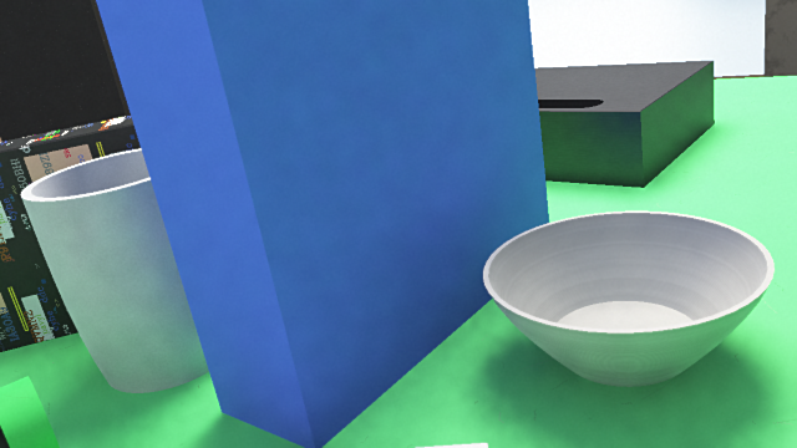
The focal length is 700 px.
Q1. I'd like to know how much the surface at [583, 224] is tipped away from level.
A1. About 68°

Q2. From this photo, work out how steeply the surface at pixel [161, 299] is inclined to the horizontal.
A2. About 87°

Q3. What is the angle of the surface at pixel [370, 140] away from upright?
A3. About 0°

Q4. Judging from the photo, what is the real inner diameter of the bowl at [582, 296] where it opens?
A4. About 0.099 m

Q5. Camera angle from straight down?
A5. About 69°

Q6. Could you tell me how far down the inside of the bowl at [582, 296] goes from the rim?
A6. About 0.032 m

